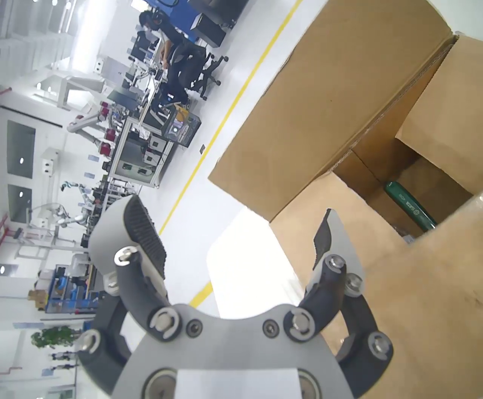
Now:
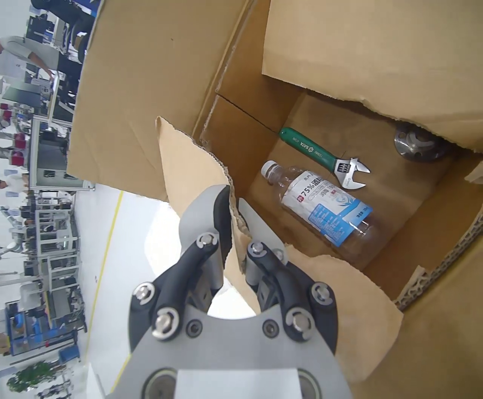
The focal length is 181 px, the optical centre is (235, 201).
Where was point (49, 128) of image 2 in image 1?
[133, 129]
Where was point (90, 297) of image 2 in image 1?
hidden
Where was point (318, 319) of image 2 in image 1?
on the gripper
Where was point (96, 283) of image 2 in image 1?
hidden
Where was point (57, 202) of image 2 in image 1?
[124, 191]
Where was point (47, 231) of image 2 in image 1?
hidden
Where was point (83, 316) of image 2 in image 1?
hidden
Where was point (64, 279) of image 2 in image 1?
hidden
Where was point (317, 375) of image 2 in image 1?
on the gripper
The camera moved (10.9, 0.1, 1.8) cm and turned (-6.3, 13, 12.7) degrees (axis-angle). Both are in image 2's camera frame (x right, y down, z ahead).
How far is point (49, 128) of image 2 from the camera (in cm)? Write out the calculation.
In image 1: (133, 129)
Lens distortion: too large to triangulate
Depth ≈ 249.8 cm
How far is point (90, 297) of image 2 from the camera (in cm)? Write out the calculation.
In image 1: hidden, so can't triangulate
Depth ≈ 334.0 cm
